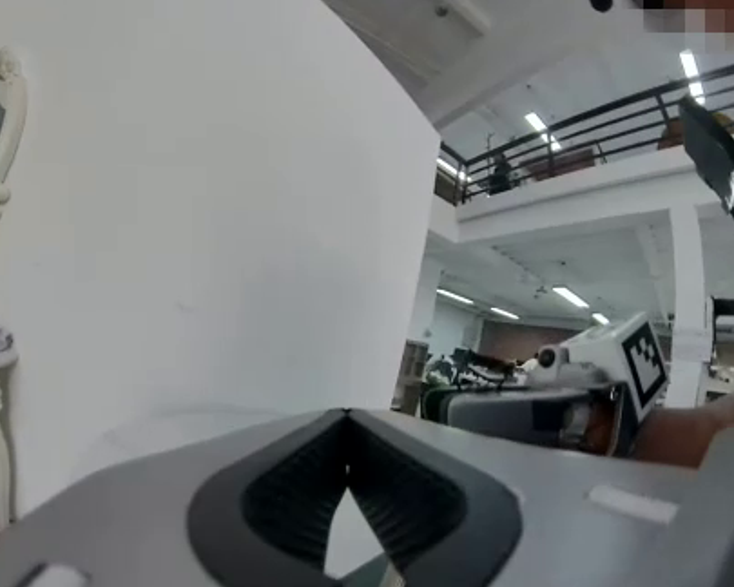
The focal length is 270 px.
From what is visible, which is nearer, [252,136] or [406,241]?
[252,136]

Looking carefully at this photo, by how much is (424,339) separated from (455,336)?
5.156 ft

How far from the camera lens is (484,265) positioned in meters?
4.120

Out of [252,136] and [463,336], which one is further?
[463,336]

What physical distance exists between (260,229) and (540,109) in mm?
5614

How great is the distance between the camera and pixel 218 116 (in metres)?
0.668

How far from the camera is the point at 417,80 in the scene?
4.214 metres

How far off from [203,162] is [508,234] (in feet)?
9.486

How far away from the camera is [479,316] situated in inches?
239.56

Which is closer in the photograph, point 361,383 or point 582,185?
point 361,383

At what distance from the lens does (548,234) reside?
2484 millimetres

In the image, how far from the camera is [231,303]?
0.716 m

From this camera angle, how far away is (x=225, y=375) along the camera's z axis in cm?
71.0

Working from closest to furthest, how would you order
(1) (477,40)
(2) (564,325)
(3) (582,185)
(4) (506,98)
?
(3) (582,185) < (1) (477,40) < (4) (506,98) < (2) (564,325)

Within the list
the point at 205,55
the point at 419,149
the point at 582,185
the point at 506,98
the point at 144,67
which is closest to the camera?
the point at 144,67

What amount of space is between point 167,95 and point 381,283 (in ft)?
3.064

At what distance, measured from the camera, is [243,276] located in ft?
2.407

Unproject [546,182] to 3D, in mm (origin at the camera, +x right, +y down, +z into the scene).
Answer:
(1780, -1075, 2341)

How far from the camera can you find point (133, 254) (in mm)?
575

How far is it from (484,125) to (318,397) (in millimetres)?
5972

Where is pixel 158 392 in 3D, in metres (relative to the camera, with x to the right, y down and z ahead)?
(-0.564, 0.278, 0.613)

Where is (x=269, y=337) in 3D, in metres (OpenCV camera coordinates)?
(-0.287, 0.133, 0.774)

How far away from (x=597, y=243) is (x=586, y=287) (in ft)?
5.486
